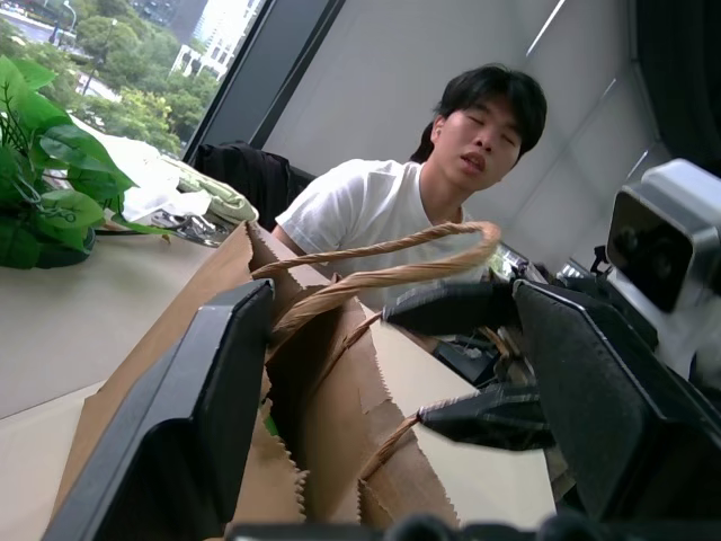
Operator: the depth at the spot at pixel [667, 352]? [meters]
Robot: 0.174
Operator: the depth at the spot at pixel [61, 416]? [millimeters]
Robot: 248
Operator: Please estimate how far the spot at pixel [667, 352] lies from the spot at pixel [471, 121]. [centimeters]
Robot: 75.0
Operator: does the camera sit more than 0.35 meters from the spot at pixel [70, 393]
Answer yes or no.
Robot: no
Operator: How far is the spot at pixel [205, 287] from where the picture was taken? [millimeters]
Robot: 183
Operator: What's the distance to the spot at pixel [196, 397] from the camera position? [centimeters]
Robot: 6.2
